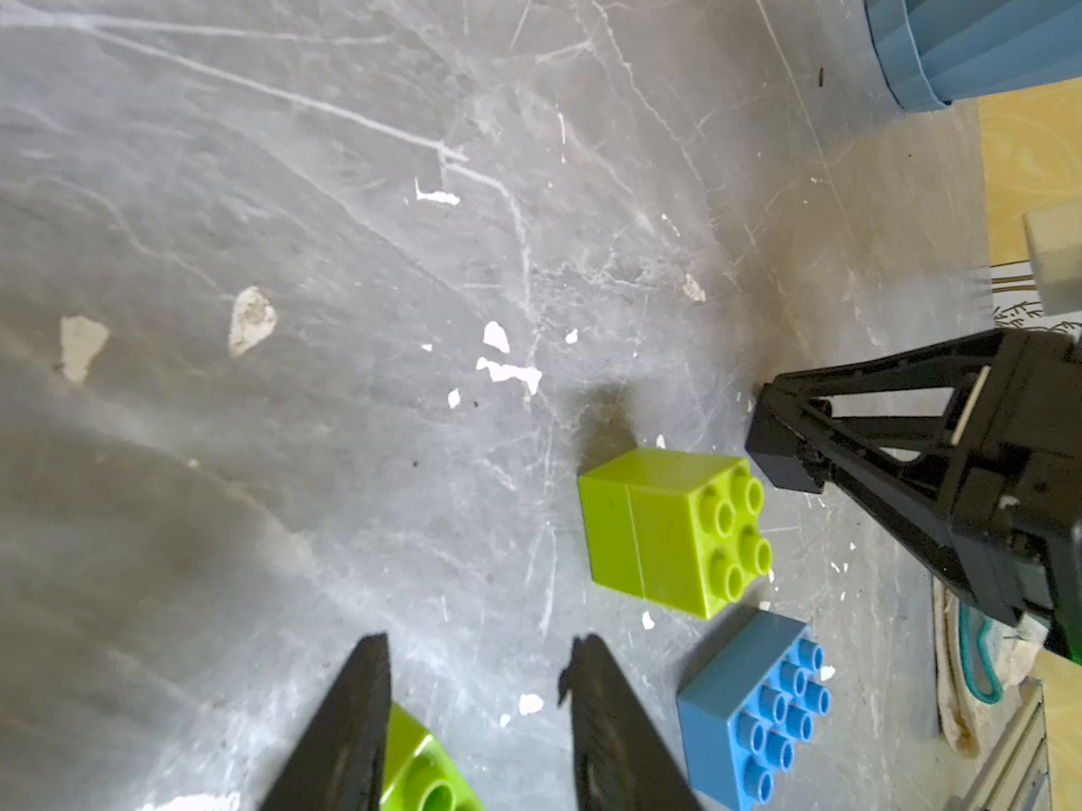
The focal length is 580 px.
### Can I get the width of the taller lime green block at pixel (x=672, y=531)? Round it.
5 centimetres.

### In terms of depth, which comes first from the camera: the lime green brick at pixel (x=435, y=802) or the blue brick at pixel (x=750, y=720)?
The lime green brick.

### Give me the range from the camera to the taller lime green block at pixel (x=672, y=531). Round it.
15 centimetres.

